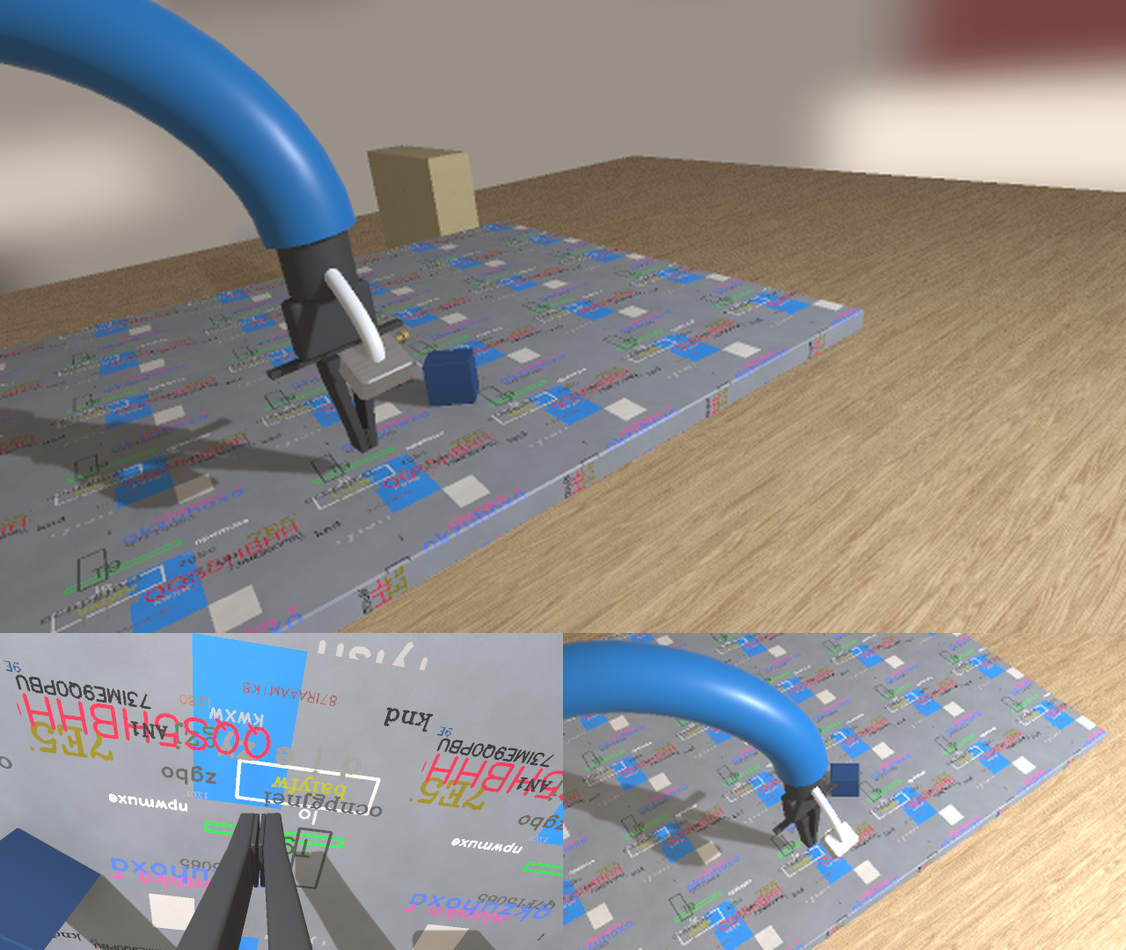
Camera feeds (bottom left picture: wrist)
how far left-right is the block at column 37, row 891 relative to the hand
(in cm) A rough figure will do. left 13cm
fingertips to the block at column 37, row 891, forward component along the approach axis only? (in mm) 7mm
